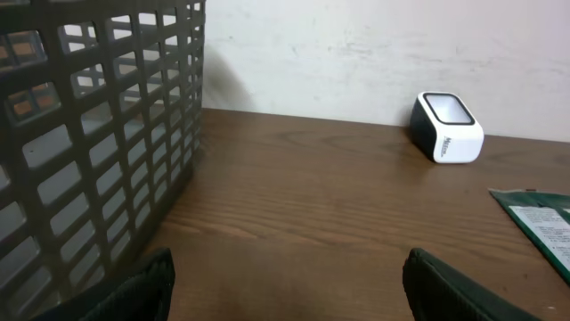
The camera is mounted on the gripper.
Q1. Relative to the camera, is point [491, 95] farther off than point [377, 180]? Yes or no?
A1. Yes.

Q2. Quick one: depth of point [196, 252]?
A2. Its depth is about 0.300m.

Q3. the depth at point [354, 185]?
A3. 0.423m.

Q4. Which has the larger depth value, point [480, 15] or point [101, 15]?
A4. It would be point [480, 15].

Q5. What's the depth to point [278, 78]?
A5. That's 0.588m.

